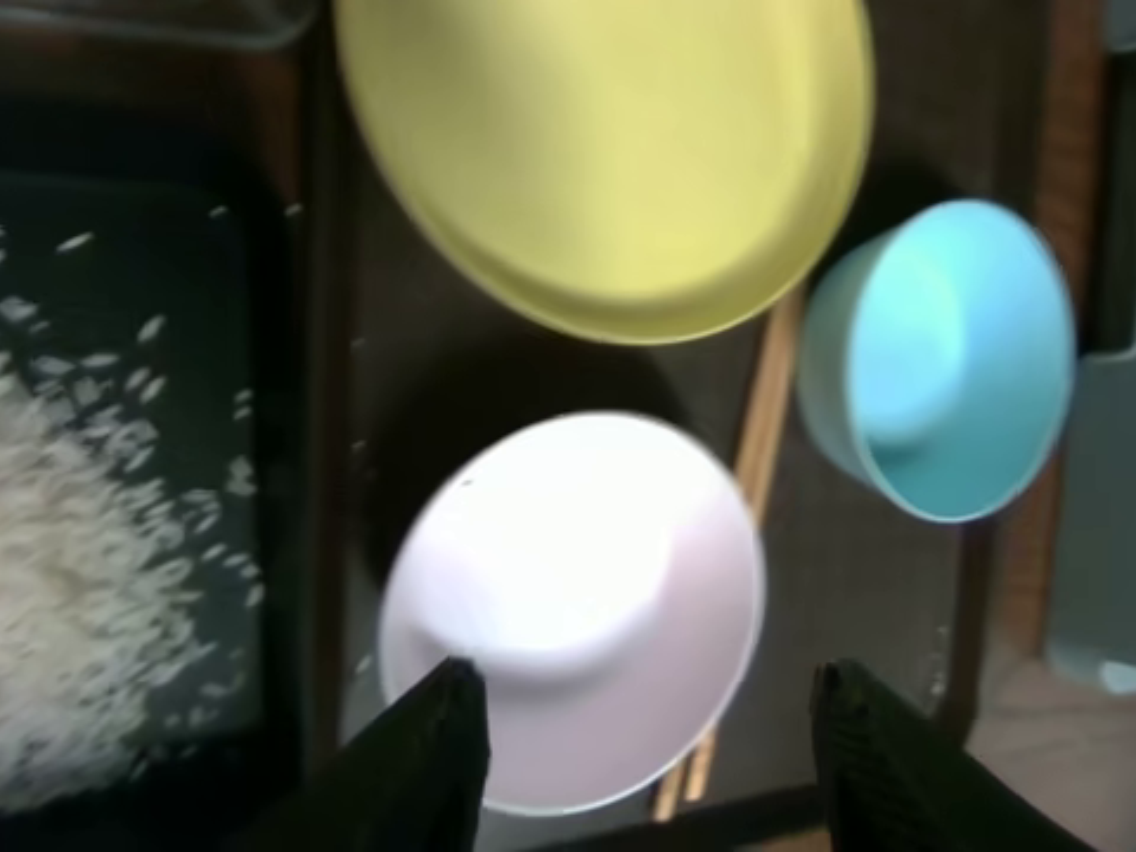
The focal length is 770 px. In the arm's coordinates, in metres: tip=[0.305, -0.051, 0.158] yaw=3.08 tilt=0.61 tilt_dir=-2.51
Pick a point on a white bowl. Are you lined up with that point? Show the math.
White bowl: at (578, 571)
Where the gripper would land if it went straight down: (417, 516)
Error right in the image ~ 0.063 m
Error up in the image ~ -0.031 m
Image right, in the arm's axes = (cos(yaw), sin(yaw)) = (cos(3.08), sin(3.08)) = (-0.998, 0.062)
Image up, in the arm's axes = (-sin(yaw), cos(yaw)) = (-0.062, -0.998)
Move = error right * image right + error up * image up = 0.063 * (-0.998, 0.062) + (-0.031) * (-0.062, -0.998) = (-0.061, 0.035) m
New position = tip + move = (0.305, -0.051) + (-0.061, 0.035) = (0.244, -0.016) m
Length of the move = sqrt((-0.061)**2 + 0.035**2) = 0.070 m
Lined up (within 0.02 m)? 0.070 >= 0.02, so no
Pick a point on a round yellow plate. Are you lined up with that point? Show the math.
Round yellow plate: at (616, 140)
Where the gripper would land if it went straight down: (417, 516)
Error right in the image ~ 0.075 m
Error up in the image ~ 0.118 m
Image right, in the arm's axes = (cos(yaw), sin(yaw)) = (cos(3.08), sin(3.08)) = (-0.998, 0.062)
Image up, in the arm's axes = (-sin(yaw), cos(yaw)) = (-0.062, -0.998)
Move = error right * image right + error up * image up = 0.075 * (-0.998, 0.062) + 0.118 * (-0.062, -0.998) = (-0.082, -0.113) m
New position = tip + move = (0.305, -0.051) + (-0.082, -0.113) = (0.223, -0.164) m
Length of the move = sqrt((-0.082)**2 + (-0.113)**2) = 0.140 m
Lined up (within 0.02 m)? 0.140 >= 0.02, so no
